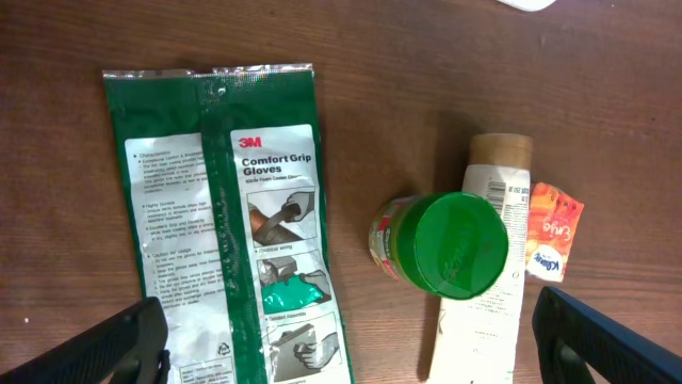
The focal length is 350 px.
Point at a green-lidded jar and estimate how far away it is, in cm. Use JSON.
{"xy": [439, 241], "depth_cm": 20.5}
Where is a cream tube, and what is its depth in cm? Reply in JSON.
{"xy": [474, 352], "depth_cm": 27.6}
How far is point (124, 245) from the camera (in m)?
0.238
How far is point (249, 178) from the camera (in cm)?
24.6
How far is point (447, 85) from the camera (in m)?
0.311
